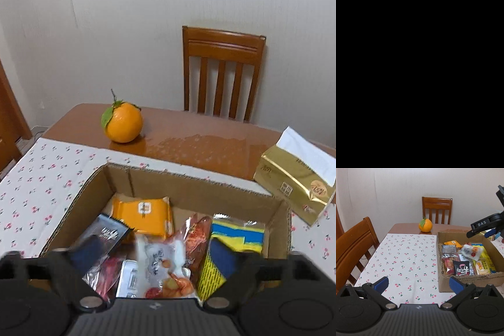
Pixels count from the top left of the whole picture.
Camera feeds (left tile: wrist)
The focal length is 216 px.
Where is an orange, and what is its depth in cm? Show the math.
Position in the image: (123, 126)
Edge pixels: (114, 142), (129, 102)
Size in the image = √((129 − 114)² + (142 − 102)²) = 43 px
Real size ≈ 8.5 cm
Distance = focal length × real size ÷ size in the image = 216 × 8.5 ÷ 43 = 42.7 cm
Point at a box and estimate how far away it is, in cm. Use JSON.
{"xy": [191, 180], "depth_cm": 26.3}
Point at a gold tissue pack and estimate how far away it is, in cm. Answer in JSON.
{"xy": [299, 176], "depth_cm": 26.8}
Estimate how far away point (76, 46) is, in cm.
107.1
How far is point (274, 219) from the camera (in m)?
0.25
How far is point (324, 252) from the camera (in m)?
0.24
